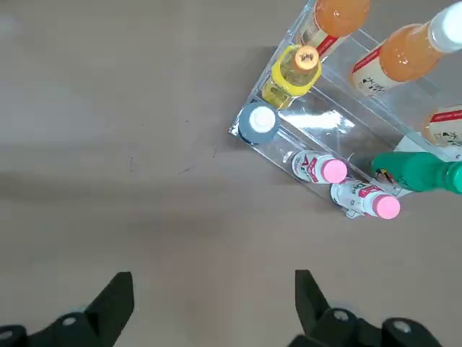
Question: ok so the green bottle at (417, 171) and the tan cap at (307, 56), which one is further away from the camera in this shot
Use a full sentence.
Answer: In terms of distance to the camera, between the green bottle at (417, 171) and the tan cap at (307, 56) the larger belongs to the green bottle.

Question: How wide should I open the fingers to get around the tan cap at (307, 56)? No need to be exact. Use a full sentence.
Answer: In reality, the tan cap at (307, 56) is 3 cm wide.

